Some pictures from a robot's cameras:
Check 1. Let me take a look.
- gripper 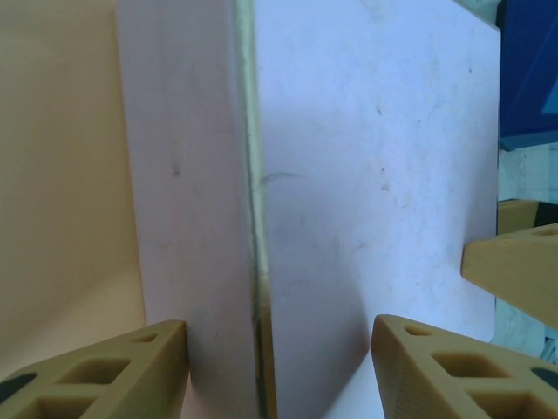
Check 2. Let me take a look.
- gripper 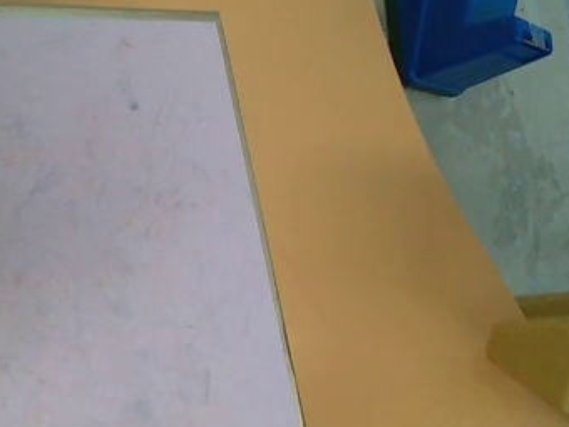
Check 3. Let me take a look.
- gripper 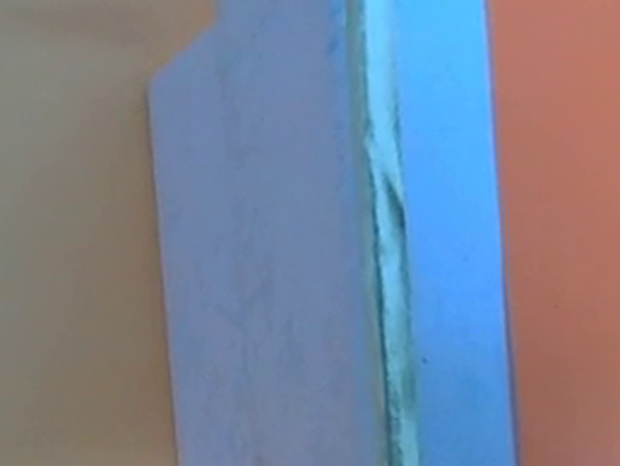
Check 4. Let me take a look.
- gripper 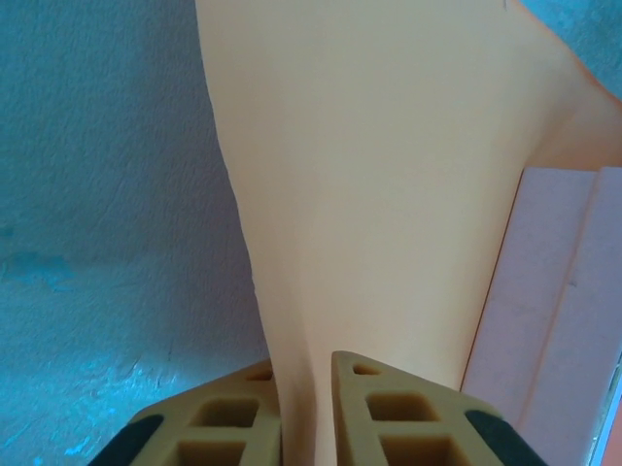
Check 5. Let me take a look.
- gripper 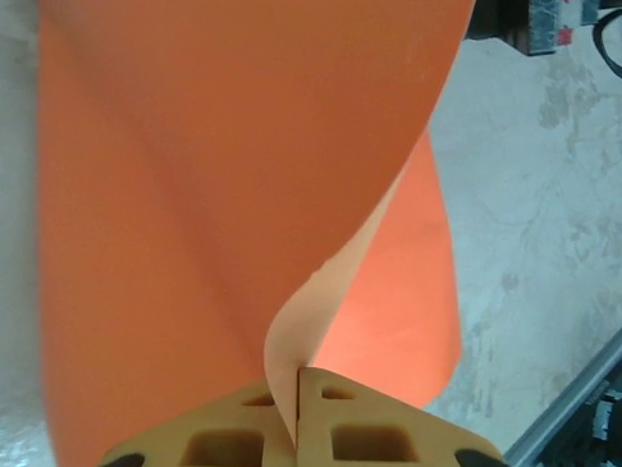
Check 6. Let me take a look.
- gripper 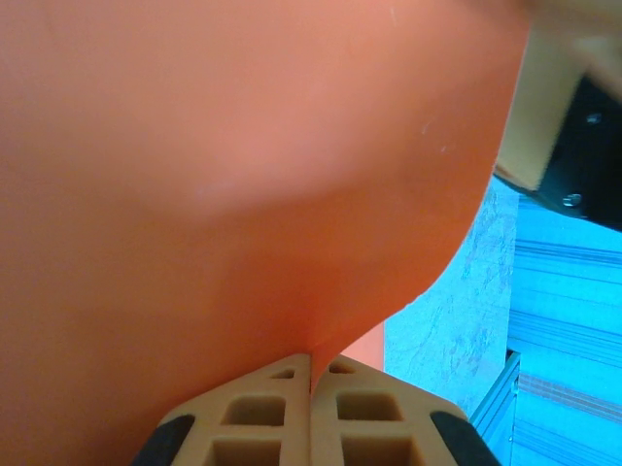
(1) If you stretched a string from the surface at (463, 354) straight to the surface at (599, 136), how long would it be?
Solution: about 34.0 cm
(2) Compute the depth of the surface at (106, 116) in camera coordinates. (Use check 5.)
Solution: about 19.2 cm
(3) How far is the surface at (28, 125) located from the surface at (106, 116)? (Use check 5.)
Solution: about 4.0 cm
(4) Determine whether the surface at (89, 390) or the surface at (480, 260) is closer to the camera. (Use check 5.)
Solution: the surface at (89, 390)
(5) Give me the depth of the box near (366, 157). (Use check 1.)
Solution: about 9.0 cm
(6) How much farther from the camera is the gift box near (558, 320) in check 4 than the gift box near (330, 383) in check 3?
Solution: 10.6 cm
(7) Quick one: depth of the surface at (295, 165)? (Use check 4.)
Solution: about 14.0 cm
